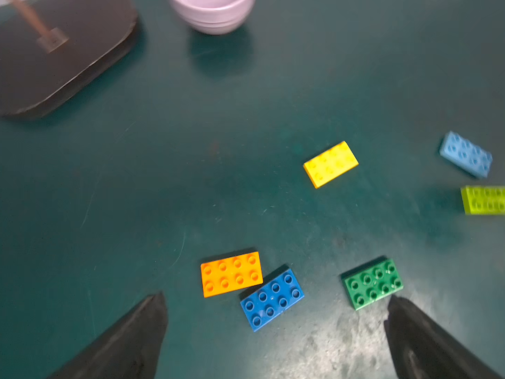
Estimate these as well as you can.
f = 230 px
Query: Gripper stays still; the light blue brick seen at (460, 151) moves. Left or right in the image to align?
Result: Left
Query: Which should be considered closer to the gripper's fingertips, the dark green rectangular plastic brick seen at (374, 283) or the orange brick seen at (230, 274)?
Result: The orange brick
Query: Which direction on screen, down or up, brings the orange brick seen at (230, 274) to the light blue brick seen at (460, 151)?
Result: Up
